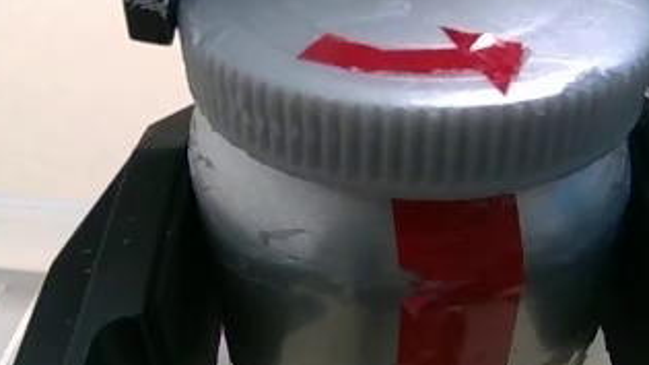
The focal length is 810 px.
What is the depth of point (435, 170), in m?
0.083
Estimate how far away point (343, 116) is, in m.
0.081
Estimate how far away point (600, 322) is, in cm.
11.3
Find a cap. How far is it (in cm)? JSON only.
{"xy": [394, 40], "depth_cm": 8.9}
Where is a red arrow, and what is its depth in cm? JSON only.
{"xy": [491, 56], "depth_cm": 8.7}
